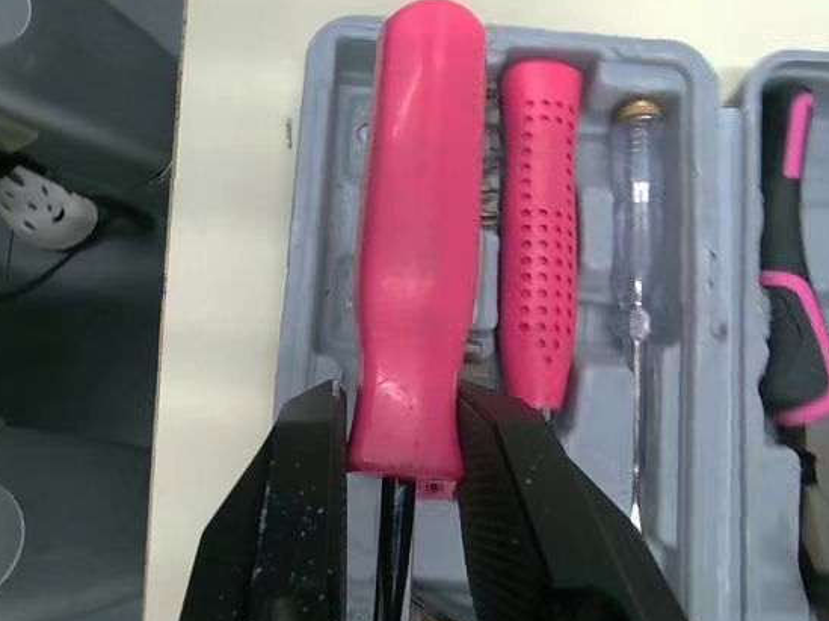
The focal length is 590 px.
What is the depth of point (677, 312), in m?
0.167
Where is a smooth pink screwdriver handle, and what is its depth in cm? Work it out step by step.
Pixel: (417, 265)
Opposite edges: (359, 234), (478, 243)
Size in the image = sqrt((478 - 359)^2 + (243 - 234)^2) = 119 px
Real size: about 2.0 cm
Depth = focal length * real size / size in the image = 590 * 2.0 / 119 = 9.9 cm
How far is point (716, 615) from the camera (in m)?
0.157
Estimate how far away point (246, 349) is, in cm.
18.2
